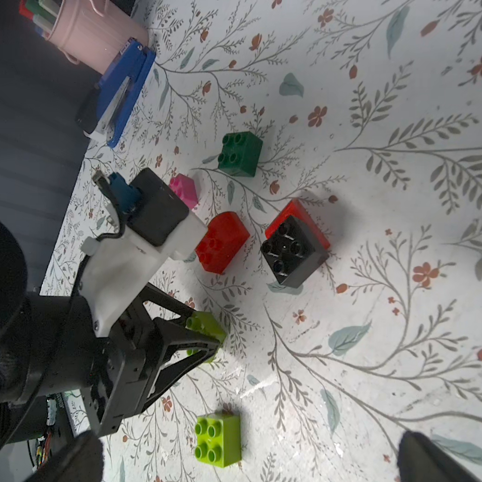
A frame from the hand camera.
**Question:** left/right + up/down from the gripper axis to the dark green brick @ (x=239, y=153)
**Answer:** left 1.5 cm / up 5.3 cm

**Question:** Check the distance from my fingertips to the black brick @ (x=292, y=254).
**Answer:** 12.3 cm

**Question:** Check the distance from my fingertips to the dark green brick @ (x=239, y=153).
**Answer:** 23.5 cm

